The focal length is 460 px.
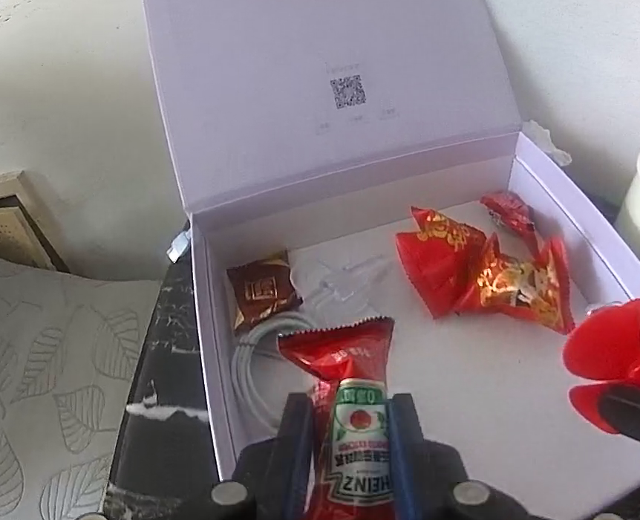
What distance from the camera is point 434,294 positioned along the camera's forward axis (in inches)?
9.86

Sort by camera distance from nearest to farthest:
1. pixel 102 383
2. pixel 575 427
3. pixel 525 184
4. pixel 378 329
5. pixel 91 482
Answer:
pixel 378 329, pixel 575 427, pixel 525 184, pixel 91 482, pixel 102 383

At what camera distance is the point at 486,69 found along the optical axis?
0.270m

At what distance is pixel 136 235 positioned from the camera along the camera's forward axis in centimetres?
75.3

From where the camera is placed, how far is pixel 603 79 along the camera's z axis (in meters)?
0.248

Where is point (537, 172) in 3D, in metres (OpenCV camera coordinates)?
(0.142, -0.059, 0.272)

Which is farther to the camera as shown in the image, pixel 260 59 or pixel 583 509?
pixel 260 59

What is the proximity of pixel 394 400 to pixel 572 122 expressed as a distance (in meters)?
0.266

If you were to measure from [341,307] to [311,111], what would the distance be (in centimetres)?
11.8

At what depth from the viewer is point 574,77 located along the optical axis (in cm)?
26.1

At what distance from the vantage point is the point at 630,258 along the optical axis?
20.2 centimetres

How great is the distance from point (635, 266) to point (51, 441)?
69.6 cm

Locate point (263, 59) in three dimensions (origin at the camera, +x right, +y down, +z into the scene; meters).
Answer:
(-0.036, -0.123, 0.260)

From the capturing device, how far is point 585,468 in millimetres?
186

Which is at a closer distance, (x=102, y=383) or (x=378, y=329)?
(x=378, y=329)

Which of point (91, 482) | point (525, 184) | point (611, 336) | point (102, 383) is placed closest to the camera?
point (611, 336)

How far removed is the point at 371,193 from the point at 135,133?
0.446m

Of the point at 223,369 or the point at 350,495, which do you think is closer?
the point at 350,495

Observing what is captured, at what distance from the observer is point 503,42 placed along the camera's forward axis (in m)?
0.274

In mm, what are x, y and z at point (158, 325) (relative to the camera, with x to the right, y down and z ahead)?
(-108, 42, 289)

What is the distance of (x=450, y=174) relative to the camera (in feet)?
0.958

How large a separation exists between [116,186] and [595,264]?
0.667 m

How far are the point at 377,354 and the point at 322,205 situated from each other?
0.171 m
